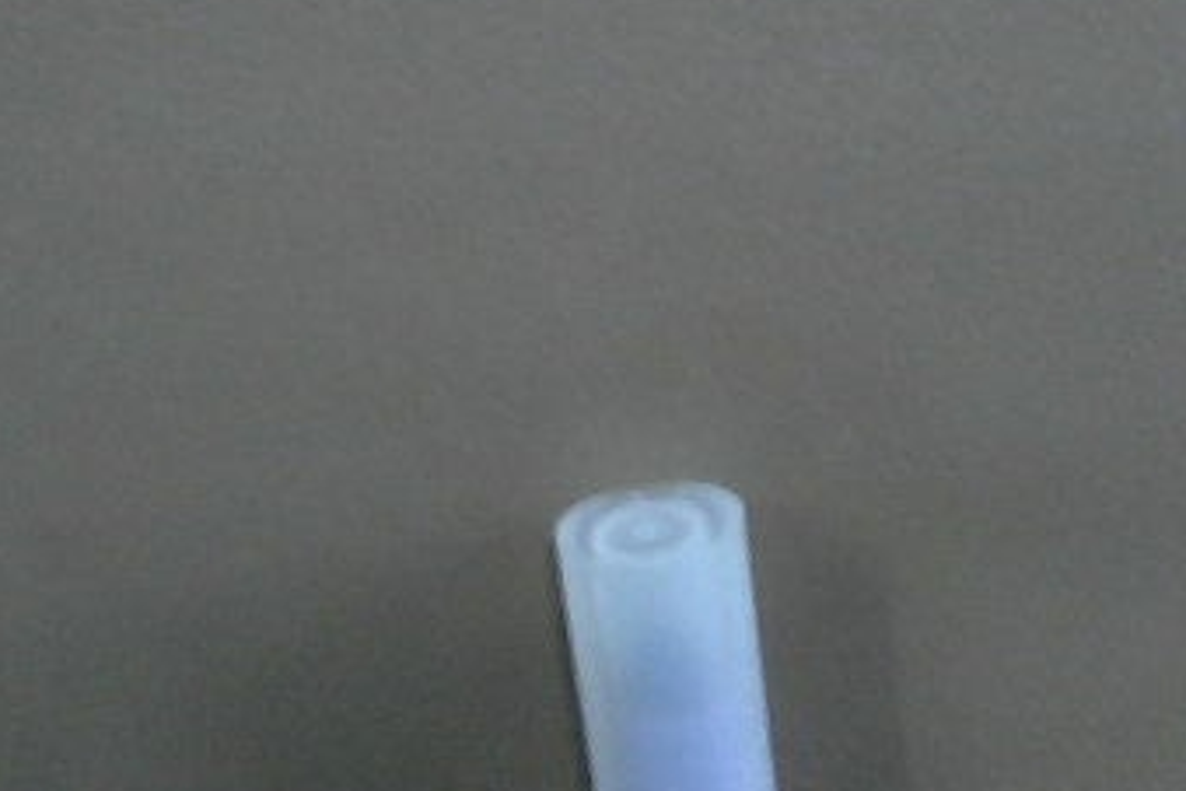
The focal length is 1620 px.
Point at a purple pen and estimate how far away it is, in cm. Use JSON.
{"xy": [655, 575], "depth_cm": 13.2}
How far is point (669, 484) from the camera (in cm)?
14.1
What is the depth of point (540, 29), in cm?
13.1
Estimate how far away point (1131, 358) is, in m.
0.137
